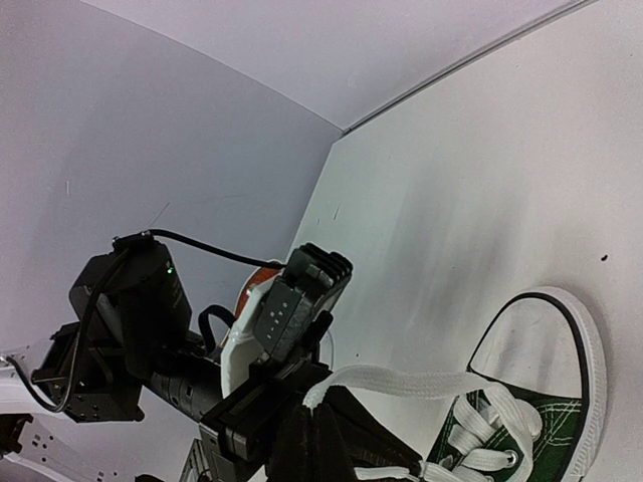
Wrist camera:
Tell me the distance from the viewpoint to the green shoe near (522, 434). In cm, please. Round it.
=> roughly 12 centimeters
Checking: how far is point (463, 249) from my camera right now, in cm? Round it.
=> roughly 27 centimeters
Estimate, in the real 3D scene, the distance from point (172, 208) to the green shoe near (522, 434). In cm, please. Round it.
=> roughly 63 centimeters
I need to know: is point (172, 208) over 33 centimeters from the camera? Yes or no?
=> yes
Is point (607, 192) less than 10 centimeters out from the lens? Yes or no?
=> no
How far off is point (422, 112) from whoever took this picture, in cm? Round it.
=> roughly 43 centimeters
